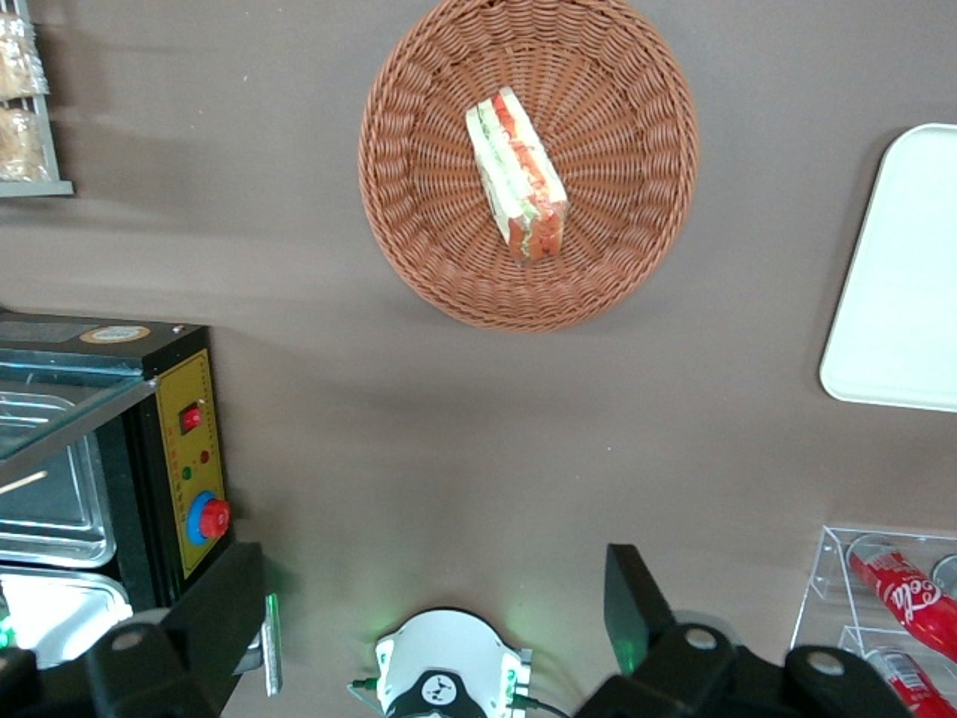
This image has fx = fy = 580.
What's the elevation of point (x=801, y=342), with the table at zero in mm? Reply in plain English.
Its height is 0 mm.
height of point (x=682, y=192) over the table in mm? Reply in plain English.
Its height is 52 mm.
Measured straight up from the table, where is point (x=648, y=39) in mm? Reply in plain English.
Its height is 53 mm.
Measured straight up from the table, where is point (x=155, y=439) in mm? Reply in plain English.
Its height is 121 mm.
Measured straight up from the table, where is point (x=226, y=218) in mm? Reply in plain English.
It's 0 mm up.
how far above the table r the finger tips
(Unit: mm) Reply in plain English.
The tips are 451 mm up.
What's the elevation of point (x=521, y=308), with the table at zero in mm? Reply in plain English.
Its height is 40 mm.
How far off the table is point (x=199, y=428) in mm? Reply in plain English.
It's 53 mm up.
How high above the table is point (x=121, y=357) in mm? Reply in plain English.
Its height is 121 mm.
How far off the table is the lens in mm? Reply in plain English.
The camera is at 586 mm.
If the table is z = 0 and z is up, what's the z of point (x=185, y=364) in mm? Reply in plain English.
Its height is 59 mm.
